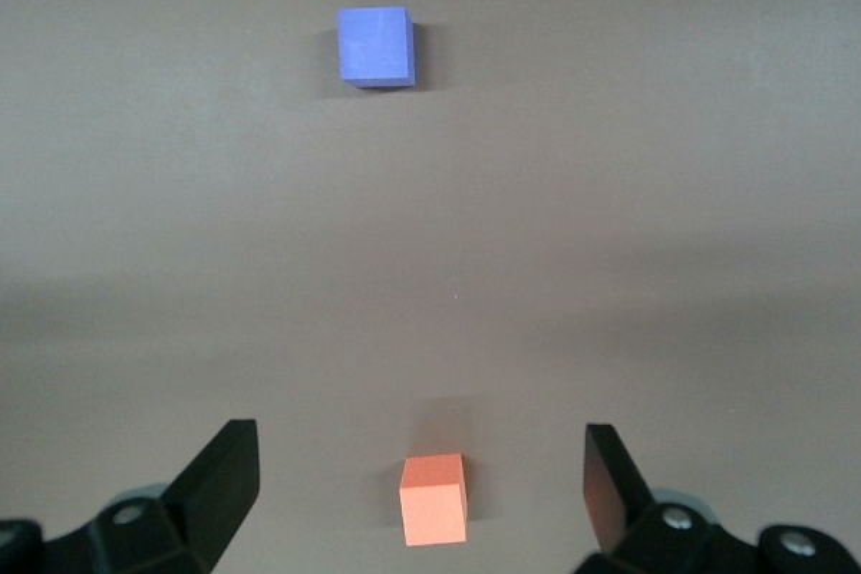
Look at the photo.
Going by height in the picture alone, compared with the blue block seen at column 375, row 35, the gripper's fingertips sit lower.
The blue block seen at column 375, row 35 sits 40cm from the gripper's fingertips.
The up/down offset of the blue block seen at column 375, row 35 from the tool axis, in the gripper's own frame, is 19cm up.
